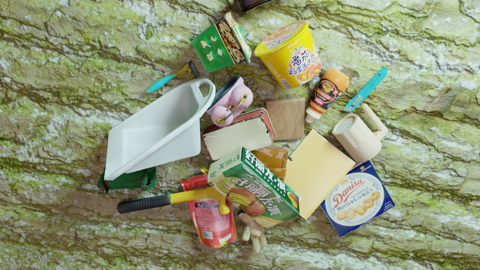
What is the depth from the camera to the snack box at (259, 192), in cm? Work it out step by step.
Opposite edges: (220, 158), (289, 219)
Actual size across the view ~ 23.1 cm
Size in the image = sqrt((289 - 220)**2 + (219 - 158)**2) = 92 px
Focal length ~ 340 px
Depth = focal length * actual size / size in the image = 340 * 23.1 / 92 = 85.4 cm
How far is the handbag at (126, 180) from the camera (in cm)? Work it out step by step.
Opposite edges: (98, 181), (156, 179)
Actual size across the view ~ 14.6 cm
Size in the image = sqrt((156 - 98)**2 + (181 - 179)**2) = 58 px
Depth = focal length * actual size / size in the image = 340 * 14.6 / 58 = 85.6 cm
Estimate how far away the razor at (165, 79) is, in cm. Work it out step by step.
Opposite edges: (147, 93), (194, 65)
Actual size across the view ~ 13.2 cm
Size in the image = sqrt((194 - 147)**2 + (93 - 65)**2) = 55 px
Depth = focal length * actual size / size in the image = 340 * 13.2 / 55 = 81.6 cm
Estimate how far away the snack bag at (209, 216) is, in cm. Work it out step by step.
Opposite edges: (199, 175), (222, 246)
Actual size across the view ~ 20.6 cm
Size in the image = sqrt((222 - 199)**2 + (246 - 175)**2) = 75 px
Depth = focal length * actual size / size in the image = 340 * 20.6 / 75 = 93.4 cm
